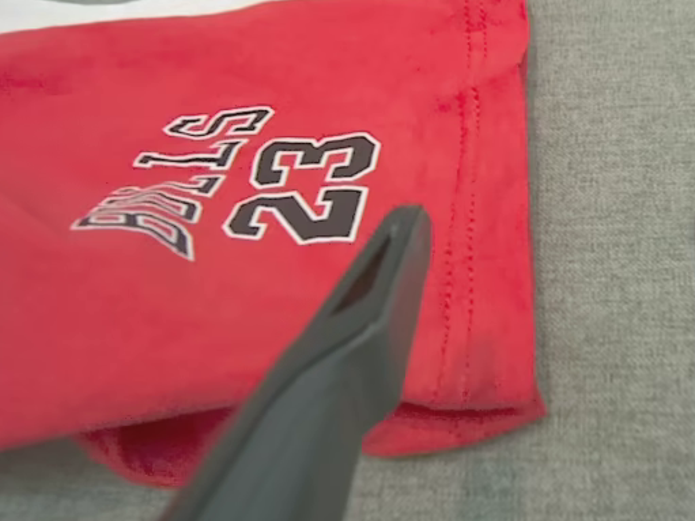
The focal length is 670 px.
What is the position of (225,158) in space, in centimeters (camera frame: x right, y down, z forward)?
(-3.1, -2.7, 18.6)

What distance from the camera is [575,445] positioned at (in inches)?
5.27

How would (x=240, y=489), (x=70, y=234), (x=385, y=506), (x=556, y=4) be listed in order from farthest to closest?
(x=556, y=4)
(x=70, y=234)
(x=385, y=506)
(x=240, y=489)

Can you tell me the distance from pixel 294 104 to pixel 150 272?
0.062 meters

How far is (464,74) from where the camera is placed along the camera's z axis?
0.176 metres

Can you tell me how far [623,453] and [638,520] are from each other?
0.040 ft

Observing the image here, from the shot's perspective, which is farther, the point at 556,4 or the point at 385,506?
the point at 556,4

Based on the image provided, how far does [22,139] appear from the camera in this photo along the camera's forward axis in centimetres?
21.4

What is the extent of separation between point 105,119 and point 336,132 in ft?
0.232

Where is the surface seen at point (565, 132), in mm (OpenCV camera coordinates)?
(57, -33, 170)

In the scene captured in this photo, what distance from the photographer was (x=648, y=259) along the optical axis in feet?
0.477

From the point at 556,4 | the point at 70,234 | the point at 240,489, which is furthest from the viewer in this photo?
the point at 556,4

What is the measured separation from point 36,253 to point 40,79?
89 mm

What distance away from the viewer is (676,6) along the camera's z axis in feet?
0.591

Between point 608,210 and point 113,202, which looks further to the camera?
point 113,202

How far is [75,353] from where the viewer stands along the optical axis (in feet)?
0.492

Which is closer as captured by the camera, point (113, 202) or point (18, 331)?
point (18, 331)

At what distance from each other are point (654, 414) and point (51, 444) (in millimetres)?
137

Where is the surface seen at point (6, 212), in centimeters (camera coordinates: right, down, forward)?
(-7.2, -1.1, 16.9)

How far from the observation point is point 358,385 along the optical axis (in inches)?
3.40

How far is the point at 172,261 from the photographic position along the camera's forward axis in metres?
0.160

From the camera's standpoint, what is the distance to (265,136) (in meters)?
0.187

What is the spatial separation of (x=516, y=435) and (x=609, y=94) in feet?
0.310
